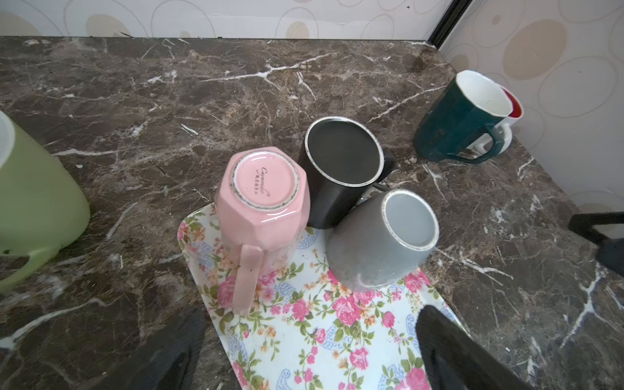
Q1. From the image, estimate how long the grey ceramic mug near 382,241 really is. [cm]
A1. 11.5 cm.

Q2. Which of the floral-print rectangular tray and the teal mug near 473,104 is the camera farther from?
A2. The teal mug.

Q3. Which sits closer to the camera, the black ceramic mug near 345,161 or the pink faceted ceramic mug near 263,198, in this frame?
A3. The pink faceted ceramic mug.

